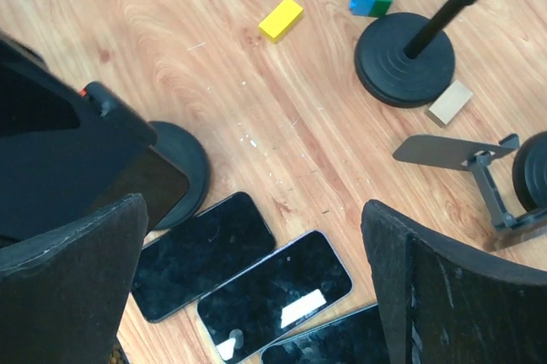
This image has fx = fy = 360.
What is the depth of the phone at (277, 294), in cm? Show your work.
Actual size ≈ 14.5 cm
Endpoints: (210, 336), (337, 257)
Apparent size = sqrt((337 - 210)^2 + (336 - 257)^2) = 150 px
Distance from the camera = focal length * actual size / apparent size = 360 * 14.5 / 150 = 34.8 cm
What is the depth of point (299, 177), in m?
0.384
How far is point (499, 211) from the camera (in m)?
0.330
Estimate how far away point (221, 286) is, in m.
0.355
